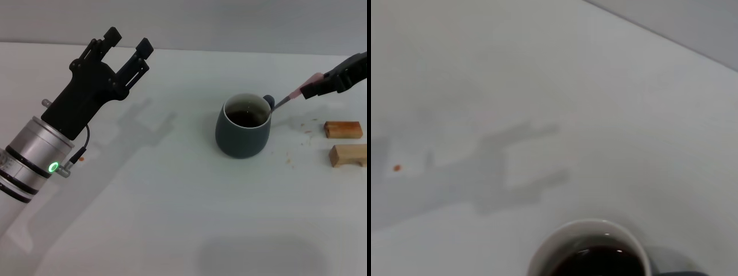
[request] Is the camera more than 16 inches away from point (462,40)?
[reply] yes
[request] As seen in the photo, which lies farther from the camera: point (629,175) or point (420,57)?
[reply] point (420,57)
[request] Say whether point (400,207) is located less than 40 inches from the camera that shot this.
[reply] yes
